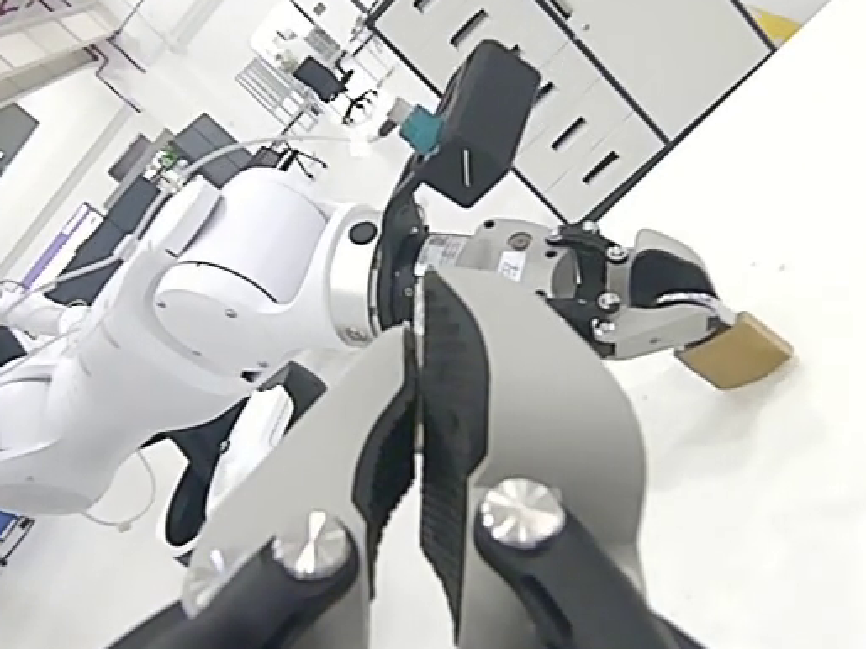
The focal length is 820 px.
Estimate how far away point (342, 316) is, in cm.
41.2
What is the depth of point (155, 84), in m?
5.70
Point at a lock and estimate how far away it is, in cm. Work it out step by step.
Location: (749, 350)
Edge pixels: (702, 378), (774, 332)
Size in pixels = √((774 − 702)² + (378 − 332)²) = 85 px
Physical size ≈ 3.8 cm
Depth = focal length × physical size / size in pixels = 820 × 3.8 / 85 = 36.7 cm
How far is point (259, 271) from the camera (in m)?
0.42
